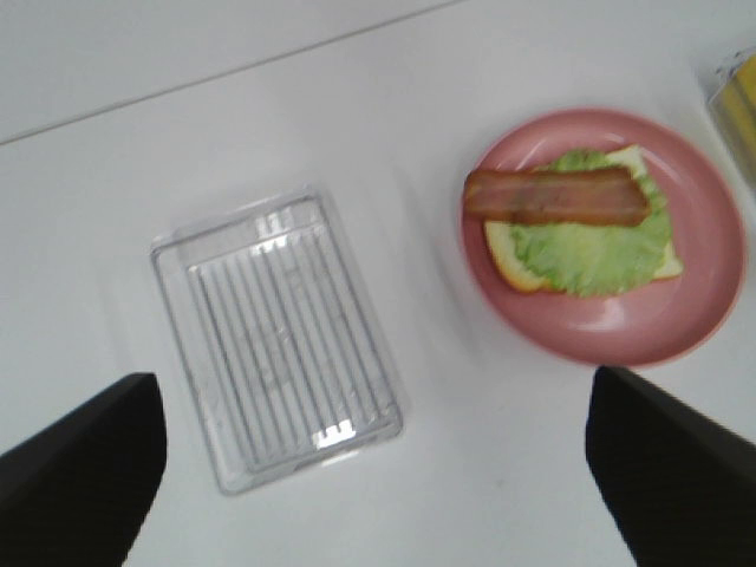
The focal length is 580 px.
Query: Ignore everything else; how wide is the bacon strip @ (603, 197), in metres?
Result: Something like 0.038 metres.
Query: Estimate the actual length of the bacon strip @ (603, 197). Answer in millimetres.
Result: I'd say 133 millimetres.
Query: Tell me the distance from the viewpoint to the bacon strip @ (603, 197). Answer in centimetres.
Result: Depth: 44.0 centimetres.
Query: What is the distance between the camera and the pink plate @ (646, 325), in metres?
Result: 0.440 metres.
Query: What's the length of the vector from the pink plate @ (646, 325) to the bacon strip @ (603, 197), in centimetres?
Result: Roughly 10.1 centimetres in a straight line.
